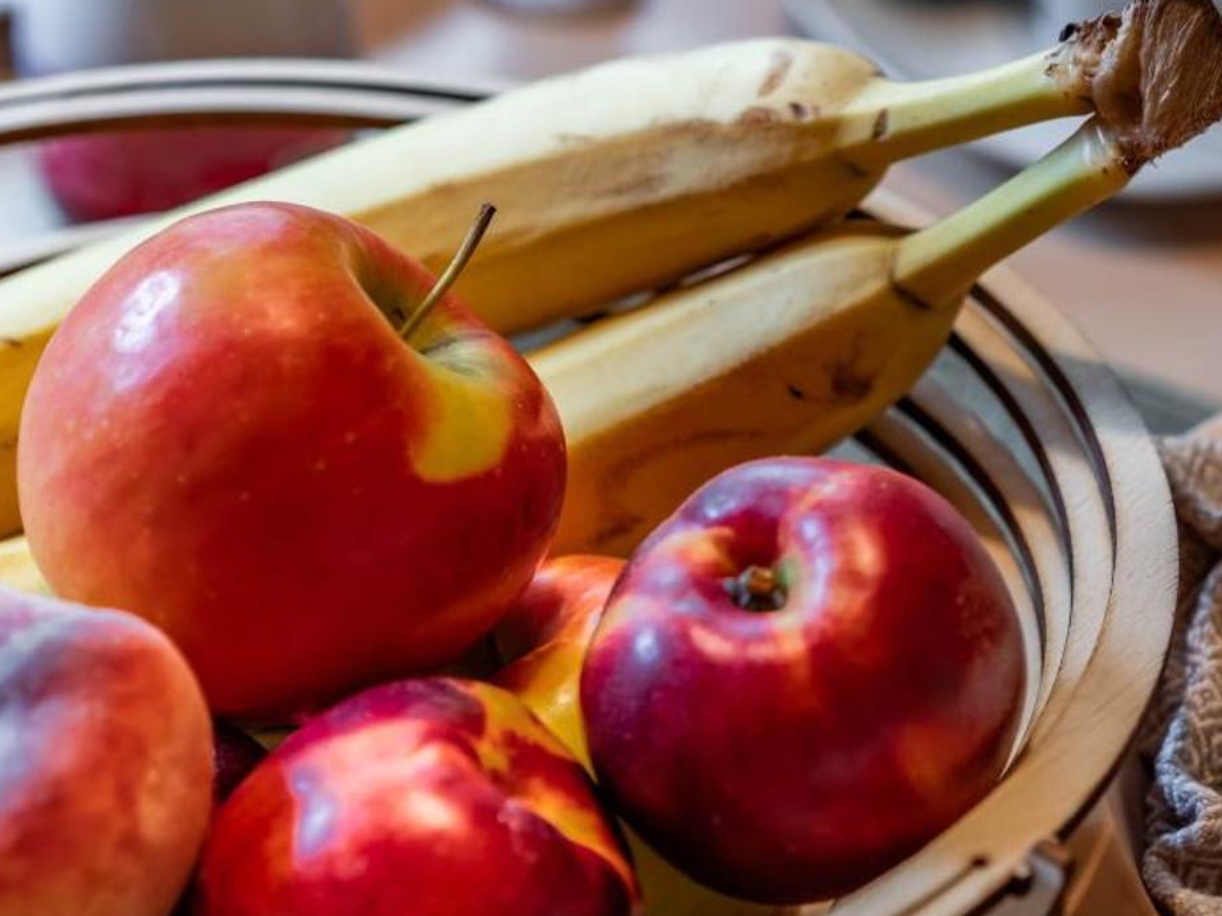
Distance of the banana at 796,328 from the lens?
A: 53.2 centimeters B: 81.6 centimeters

A

Give the depth of the patterned kitchen towel at 1217,710 relative to the camera.
A: 35.3 centimeters B: 77.9 centimeters C: 23.8 centimeters D: 52.5 centimeters

D

Which of these two is further from the camera: the shiny red apple at 285,456, the spot at 908,32?
A: the spot at 908,32 B: the shiny red apple at 285,456

A

Depth reading at the spot at 941,24?
A: 44.6 centimeters B: 77.4 centimeters

B

please estimate depth for the spot at 720,171
A: 27.3 centimeters B: 54.2 centimeters

B

